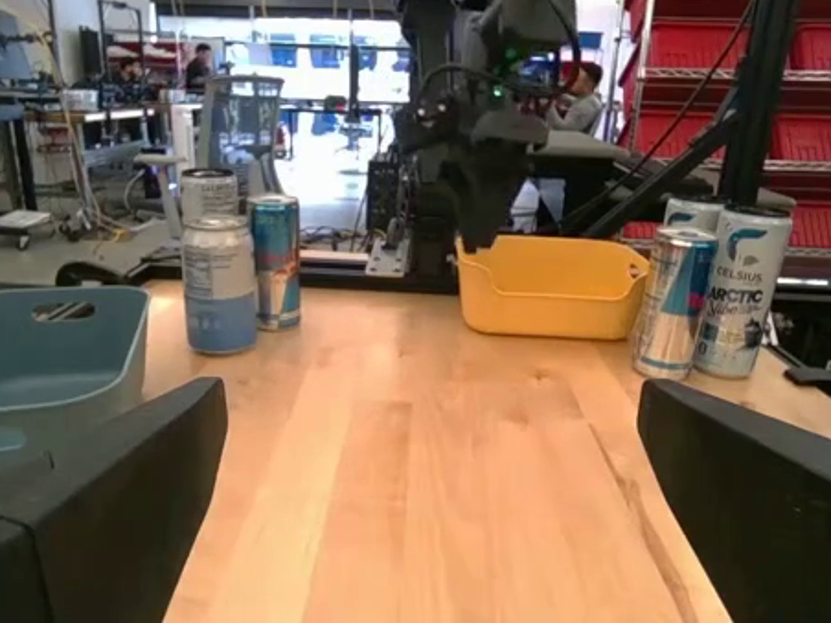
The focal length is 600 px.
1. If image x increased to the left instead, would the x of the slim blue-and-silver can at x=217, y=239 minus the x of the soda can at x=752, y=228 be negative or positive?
positive
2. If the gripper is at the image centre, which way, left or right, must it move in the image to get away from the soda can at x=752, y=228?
left
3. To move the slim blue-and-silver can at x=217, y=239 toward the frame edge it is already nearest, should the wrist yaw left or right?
right
